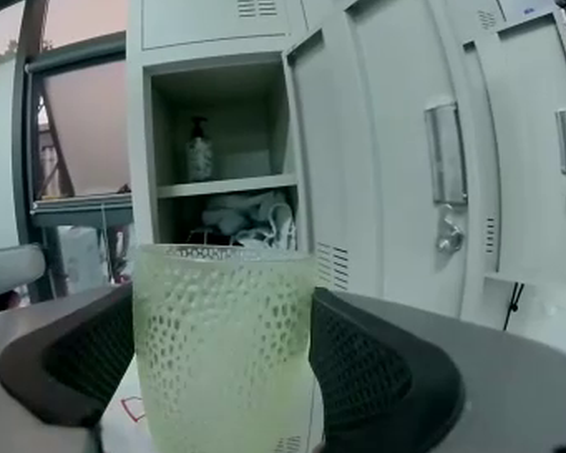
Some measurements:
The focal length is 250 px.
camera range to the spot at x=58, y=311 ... 0.054 m
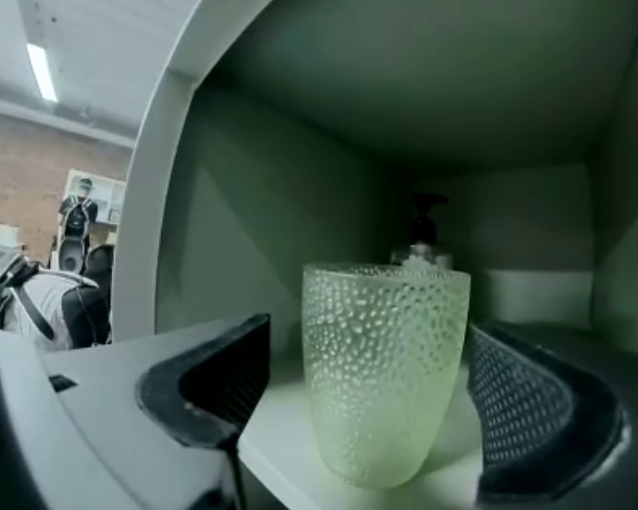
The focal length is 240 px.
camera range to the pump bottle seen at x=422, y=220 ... 0.264 m
